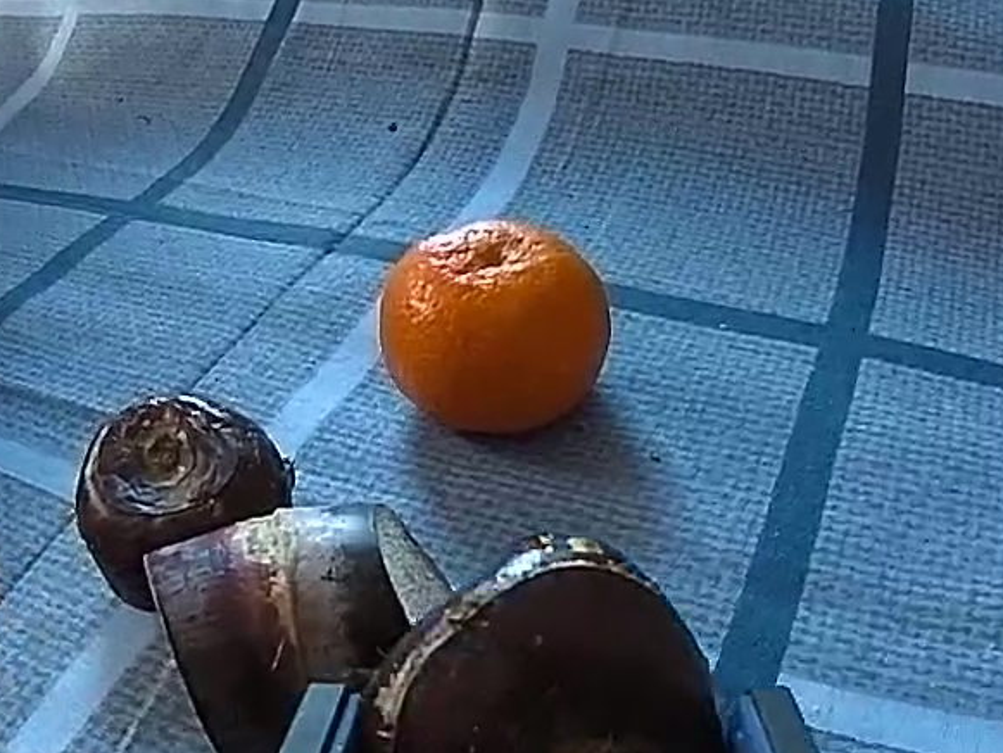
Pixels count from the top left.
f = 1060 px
Input: How far should the jaws open to grab the orange @ <494, 322>?
Output: 0.047 metres.
Input: How far does the orange @ <494, 322> lie from the point of view of this shot?
Output: 0.204 metres.
Input: Can you tell how far the dark brown fruit @ <283, 603> is from the camera?
Output: 0.142 metres.
